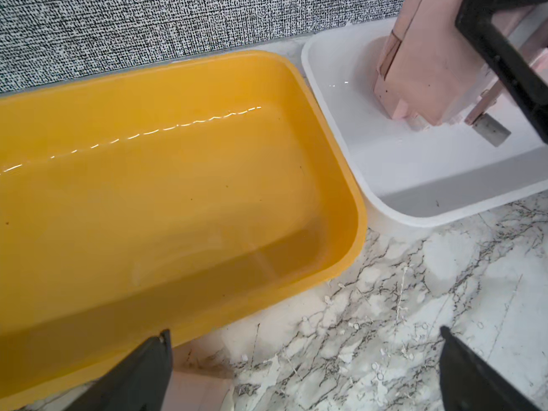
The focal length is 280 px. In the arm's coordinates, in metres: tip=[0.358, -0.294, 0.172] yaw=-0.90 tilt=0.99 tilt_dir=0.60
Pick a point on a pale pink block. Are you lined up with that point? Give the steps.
Pale pink block: pixel (191, 399)
Spot straight below the gripper: (279, 357)
Error right in the picture ≈ -0.052 m
Error up in the picture ≈ -0.021 m
Picture right, in the arm's axes = (cos(yaw), sin(yaw)) = (cos(-0.90), sin(-0.90)) = (0.622, -0.783)
Picture up, in the arm's axes = (-sin(yaw), cos(yaw)) = (0.783, 0.622)
Move = error right * picture right + error up * picture up = -0.052 * (0.622, -0.783) + (-0.021) * (0.783, 0.622) = (-0.049, 0.028) m
New position = tip + move = (0.358, -0.294) + (-0.049, 0.028) = (0.309, -0.266) m
Distance to move = sqrt((-0.049)^2 + 0.028^2) = 0.056 m
Lined up (within 0.02 m)? 0.056 >= 0.02, so no
